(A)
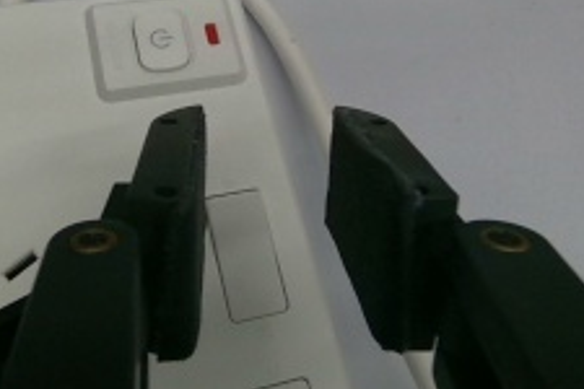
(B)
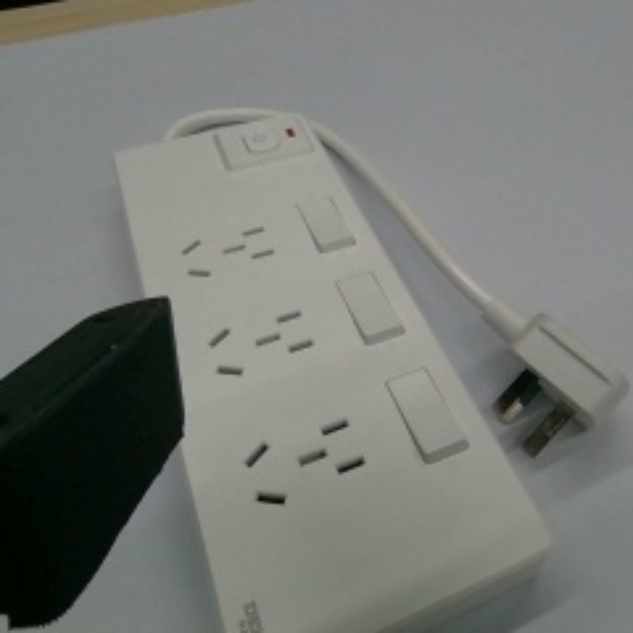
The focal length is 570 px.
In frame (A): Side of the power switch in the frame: left.
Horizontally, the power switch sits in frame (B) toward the right.
